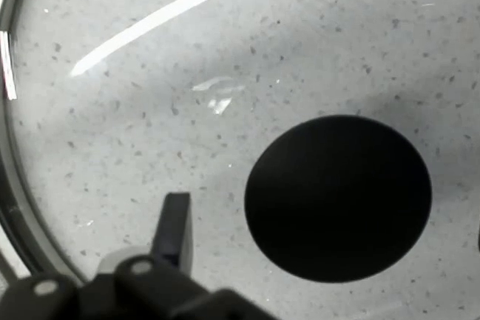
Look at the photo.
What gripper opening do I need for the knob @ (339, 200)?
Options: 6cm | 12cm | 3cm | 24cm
6cm
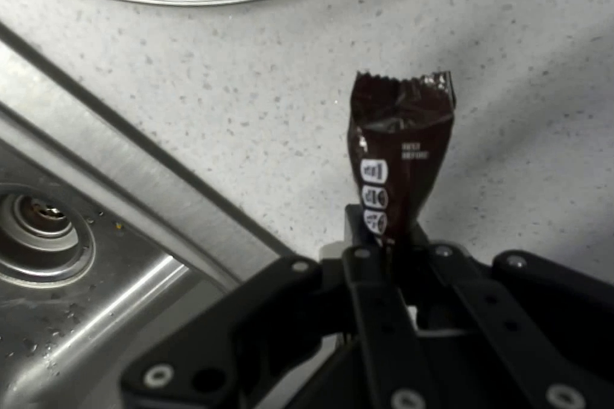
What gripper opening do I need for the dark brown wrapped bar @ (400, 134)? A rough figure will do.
3cm
